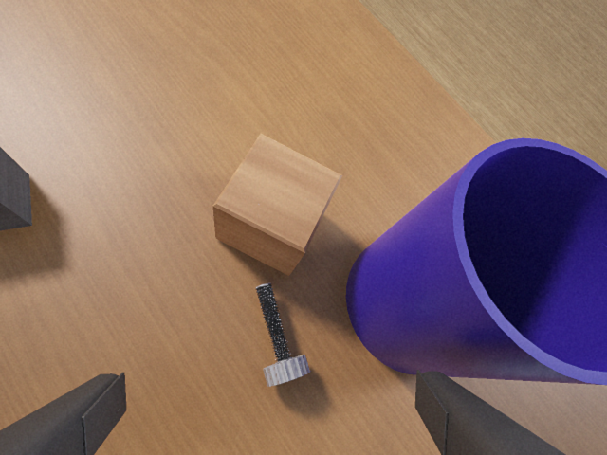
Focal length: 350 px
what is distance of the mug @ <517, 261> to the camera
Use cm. around 15.6 cm
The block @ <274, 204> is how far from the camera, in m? around 0.142 m
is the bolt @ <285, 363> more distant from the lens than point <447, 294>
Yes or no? yes
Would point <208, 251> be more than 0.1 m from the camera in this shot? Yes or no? yes
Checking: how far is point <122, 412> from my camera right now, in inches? around 4.2 in
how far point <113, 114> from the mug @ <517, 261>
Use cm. around 21.4 cm
